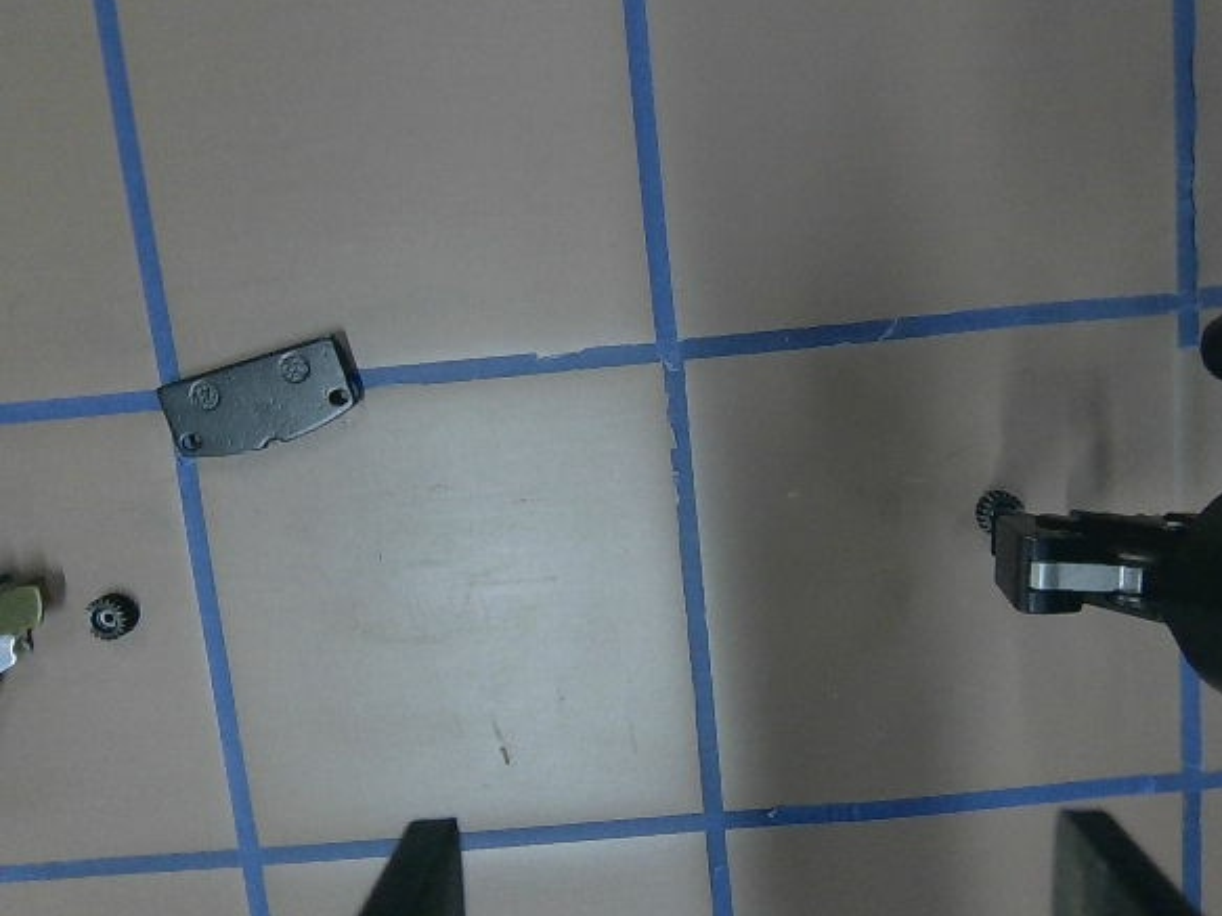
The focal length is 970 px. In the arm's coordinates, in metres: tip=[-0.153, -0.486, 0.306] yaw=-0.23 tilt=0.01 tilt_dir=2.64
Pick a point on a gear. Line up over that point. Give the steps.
Gear: at (114, 613)
Going straight down, the gripper lands at: (714, 532)
Error right in the picture ≈ -0.294 m
Error up in the picture ≈ -0.034 m
Picture right, in the arm's axes = (cos(yaw), sin(yaw)) = (cos(-0.23), sin(-0.23)) = (0.974, -0.228)
Picture up, in the arm's axes = (-sin(yaw), cos(yaw)) = (0.228, 0.974)
Move = error right × picture right + error up × picture up = -0.294 × (0.974, -0.228) + (-0.034) × (0.228, 0.974) = (-0.294, 0.034) m
New position = tip + move = (-0.153, -0.486) + (-0.294, 0.034) = (-0.447, -0.452) m
Distance to move = √((-0.294)² + 0.034²) = 0.296 m
Lined up already (within 0.02 m)? 0.296 ≥ 0.02, so no
